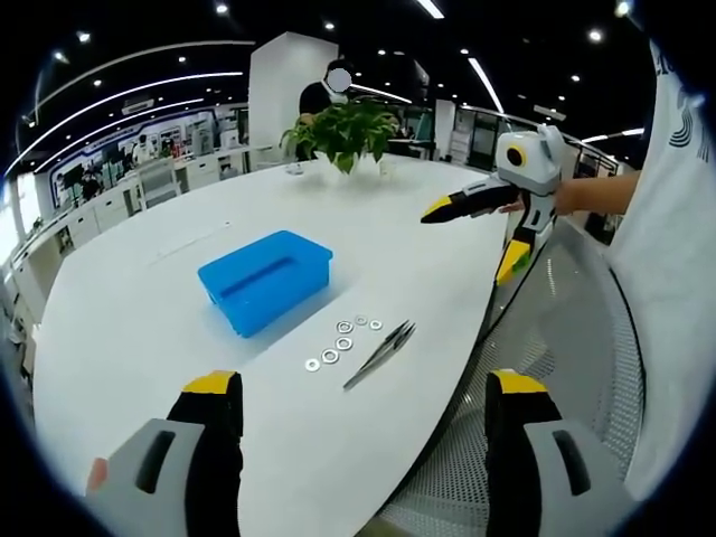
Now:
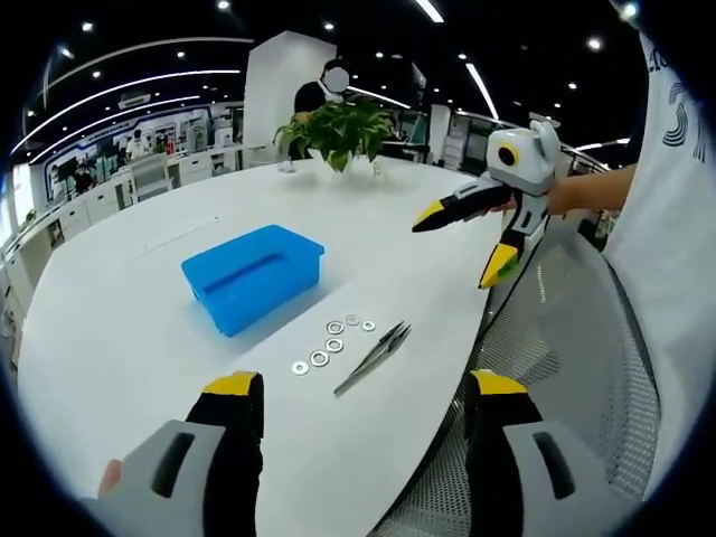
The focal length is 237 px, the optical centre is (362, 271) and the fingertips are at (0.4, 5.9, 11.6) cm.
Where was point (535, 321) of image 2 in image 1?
[537, 319]
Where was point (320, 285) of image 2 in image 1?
[330, 288]
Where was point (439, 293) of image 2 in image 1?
[444, 292]
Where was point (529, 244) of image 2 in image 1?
[539, 241]
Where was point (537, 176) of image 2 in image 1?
[544, 176]
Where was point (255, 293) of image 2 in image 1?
[269, 297]
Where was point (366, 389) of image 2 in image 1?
[373, 384]
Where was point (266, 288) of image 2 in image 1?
[279, 292]
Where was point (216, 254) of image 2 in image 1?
[230, 260]
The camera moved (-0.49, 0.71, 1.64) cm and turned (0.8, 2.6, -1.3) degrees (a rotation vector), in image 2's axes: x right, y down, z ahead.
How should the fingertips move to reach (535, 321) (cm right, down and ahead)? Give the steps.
Same point in image 1: (537, 319)
Lens distortion: noticeable, but triangulation still works here
Corrected for the turn = (537, 319) rotated by (-0.8, -2.6, 1.3) degrees = (520, 325)
Disparity in x = 520 − 535 = -15 px
Pixels from centre = 520 − 362 = 158 px
Depth = (focal length × move right − pixels from centre × move ahead) ÷ disparity = (237 × (-0.49) − 158 × 1.64) ÷ (-15) = (-116.13 − 259.12) ÷ (-15) = -375.25 ÷ (-15) = 25.0 cm
Right of the camera ≈ 23.1 cm
Down from the camera ≈ 6.8 cm
From the fingertips = (right, down, depth) − fingertips = (23.1, 6.8, 25.0) − (0.4, 5.9, 11.6) = (22.7, 0.9, 13.4) cm
If I closed now, would that point be between the fingertips? no
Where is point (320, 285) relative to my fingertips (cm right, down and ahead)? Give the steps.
Same point in image 1: (330, 288)
Lens distortion: small
Corrected for the turn = (330, 288) rotated by (-0.8, -2.6, 1.3) degrees = (319, 291)
Disparity in y = 291 − 285 = 6 px, too small to triangulate
Depth by eye ≈ 32.5 cm
Right of the camera ≈ -5.8 cm
Down from the camera ≈ 2.1 cm
From the fingertips = (right, down, depth) − fingertips = (-5.8, 2.1, 32.5) − (0.4, 5.9, 11.6) = (-6.2, -3.8, 20.9) cm
If I closed now, would that point be between the fingertips? no
